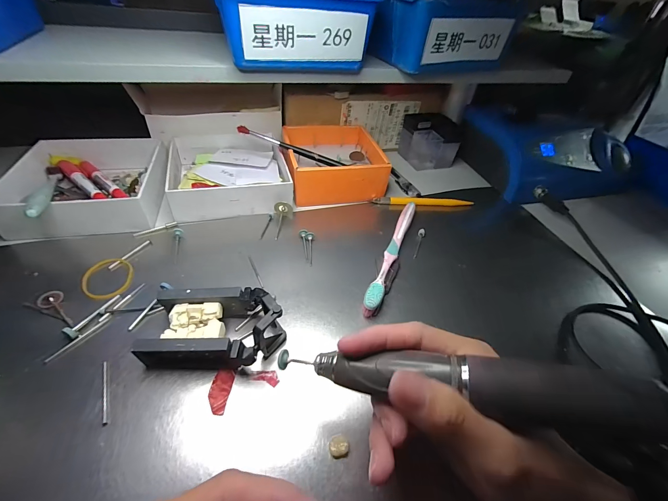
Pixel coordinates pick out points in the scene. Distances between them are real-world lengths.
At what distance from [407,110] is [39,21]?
44.8cm

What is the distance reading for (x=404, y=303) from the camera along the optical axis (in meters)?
0.277

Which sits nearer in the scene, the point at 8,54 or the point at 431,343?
the point at 431,343

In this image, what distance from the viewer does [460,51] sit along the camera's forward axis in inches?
13.30

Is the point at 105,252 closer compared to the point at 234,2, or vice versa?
the point at 234,2

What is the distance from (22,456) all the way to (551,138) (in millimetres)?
692

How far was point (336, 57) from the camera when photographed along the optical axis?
0.309 meters

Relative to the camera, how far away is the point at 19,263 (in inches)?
12.24

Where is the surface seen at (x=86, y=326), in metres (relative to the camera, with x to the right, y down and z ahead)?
(-0.192, 0.059, 0.236)

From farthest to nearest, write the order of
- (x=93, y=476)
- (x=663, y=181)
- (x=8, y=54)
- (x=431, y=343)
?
(x=663, y=181) > (x=93, y=476) > (x=8, y=54) > (x=431, y=343)

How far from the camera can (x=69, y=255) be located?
34.0 centimetres

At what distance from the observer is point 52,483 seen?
30.0 cm

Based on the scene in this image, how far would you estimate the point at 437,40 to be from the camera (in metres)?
0.318

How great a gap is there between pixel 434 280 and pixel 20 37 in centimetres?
47.1

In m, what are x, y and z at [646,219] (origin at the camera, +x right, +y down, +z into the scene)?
(0.441, -0.044, 0.429)

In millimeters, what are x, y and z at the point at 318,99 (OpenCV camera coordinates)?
(-21, -206, 415)

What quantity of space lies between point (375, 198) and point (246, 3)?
23.6 cm

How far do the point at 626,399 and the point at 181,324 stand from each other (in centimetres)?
34.1

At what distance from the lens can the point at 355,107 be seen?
1.434 feet

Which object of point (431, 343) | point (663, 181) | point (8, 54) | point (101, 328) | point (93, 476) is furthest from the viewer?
point (663, 181)

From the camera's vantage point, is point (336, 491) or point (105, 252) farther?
point (105, 252)

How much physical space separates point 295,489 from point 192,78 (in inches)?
13.56

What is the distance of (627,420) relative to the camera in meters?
0.218
